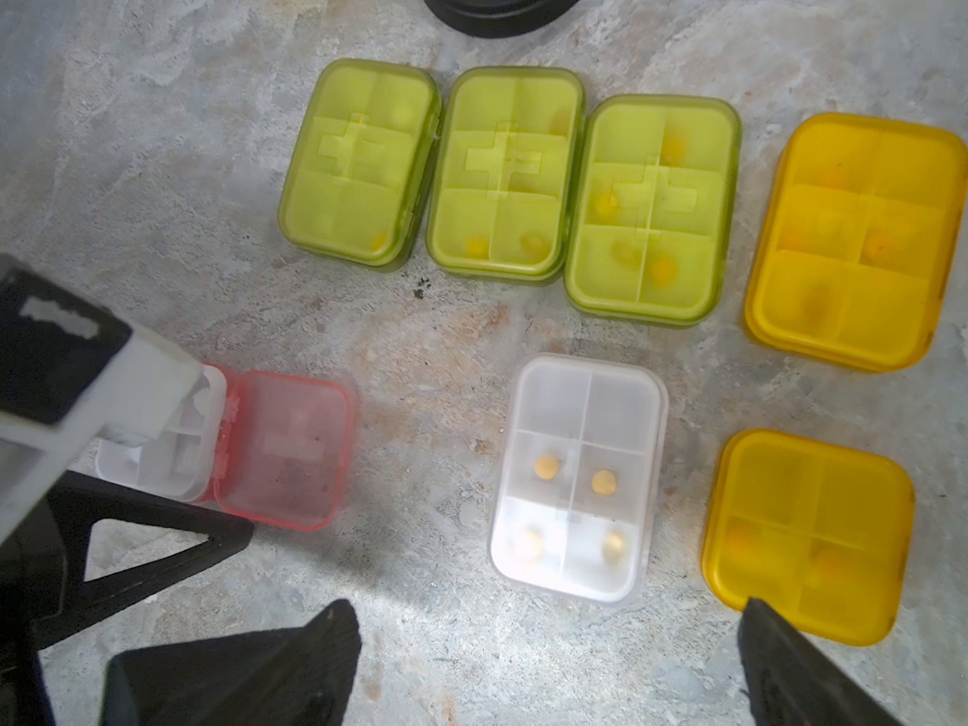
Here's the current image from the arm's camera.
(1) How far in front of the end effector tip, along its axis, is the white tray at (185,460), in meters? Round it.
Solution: Still 0.12 meters.
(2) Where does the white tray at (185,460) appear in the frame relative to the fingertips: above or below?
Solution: The white tray at (185,460) appears above the fingertips in the frame.
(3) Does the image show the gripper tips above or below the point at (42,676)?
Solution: The gripper tips appear above the point at (42,676) in the image.
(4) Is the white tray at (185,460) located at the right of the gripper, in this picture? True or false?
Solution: False.
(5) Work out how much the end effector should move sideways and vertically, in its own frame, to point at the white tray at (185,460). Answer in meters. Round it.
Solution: It's 0.20 meters to the left and 0.05 meters down in the gripper's frame.
